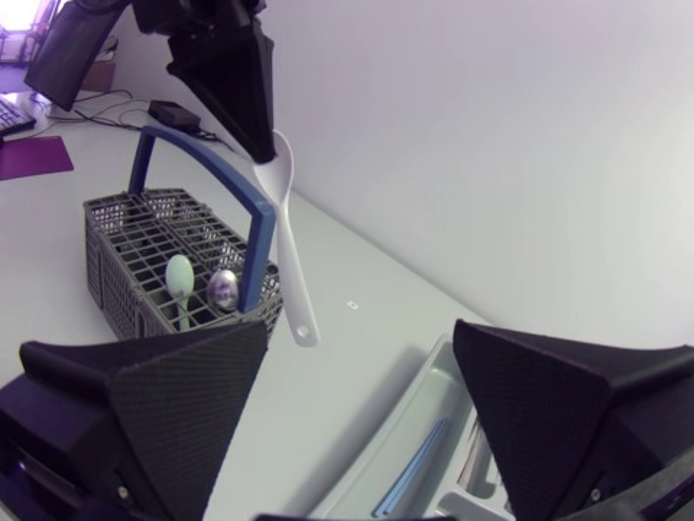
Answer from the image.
Depth reading at the organizer located at (414,421)?
Answer: The image puts the organizer located at (414,421) at a depth of 14.9 inches.
Note to self: check how much farther the surface at (433,381) is from the camera than the surface at (564,437).
Answer: The depth gap between the surface at (564,437) and the farther surface at (433,381) is 16.1 inches.
Say which is more distant from the camera: the surface at (155,181) or the surface at (482,371).
Answer: Seen from the camera, of the surface at (155,181) and the surface at (482,371) the further one is the surface at (155,181).
depth from camera for the surface at (518,122)
Answer: The distance from the camera to the surface at (518,122) is 22.7 inches.
Looking at this photo, would you say the surface at (563,94) is nearer to the camera than the surface at (339,400)? (Y/N)
Answer: N.
